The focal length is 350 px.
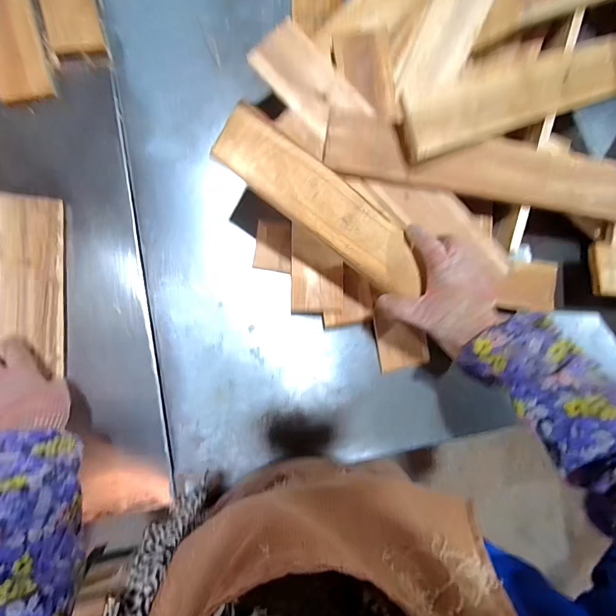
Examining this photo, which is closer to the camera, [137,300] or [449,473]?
[137,300]

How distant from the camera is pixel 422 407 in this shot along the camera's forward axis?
0.588 metres

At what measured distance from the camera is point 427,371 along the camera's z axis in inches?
23.76

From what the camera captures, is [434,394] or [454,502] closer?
[454,502]

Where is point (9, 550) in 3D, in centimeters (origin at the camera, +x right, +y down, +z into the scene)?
(-26.7, 21.7, 31.6)

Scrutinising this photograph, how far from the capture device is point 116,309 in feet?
1.803

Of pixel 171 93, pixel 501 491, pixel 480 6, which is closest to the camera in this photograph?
pixel 480 6

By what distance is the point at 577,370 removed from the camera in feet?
1.119

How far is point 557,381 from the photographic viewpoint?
33.9cm

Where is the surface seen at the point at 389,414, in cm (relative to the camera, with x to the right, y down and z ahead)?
(13.3, 17.6, 58.3)

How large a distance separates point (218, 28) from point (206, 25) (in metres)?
0.019

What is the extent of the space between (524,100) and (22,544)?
0.802 m

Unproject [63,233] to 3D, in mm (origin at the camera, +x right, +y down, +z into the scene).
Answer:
(-376, -115, 542)

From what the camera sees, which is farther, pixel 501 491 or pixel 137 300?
pixel 501 491

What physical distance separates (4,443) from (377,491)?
39.6 centimetres

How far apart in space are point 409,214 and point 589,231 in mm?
334

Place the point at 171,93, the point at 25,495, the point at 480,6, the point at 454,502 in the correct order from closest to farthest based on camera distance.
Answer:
the point at 454,502, the point at 25,495, the point at 480,6, the point at 171,93

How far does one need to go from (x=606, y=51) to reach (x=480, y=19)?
220 millimetres

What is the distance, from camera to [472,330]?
403 mm

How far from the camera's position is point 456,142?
0.482 metres

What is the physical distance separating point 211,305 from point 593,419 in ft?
1.615

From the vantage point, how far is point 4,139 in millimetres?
541

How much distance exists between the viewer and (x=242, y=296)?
57.1 centimetres
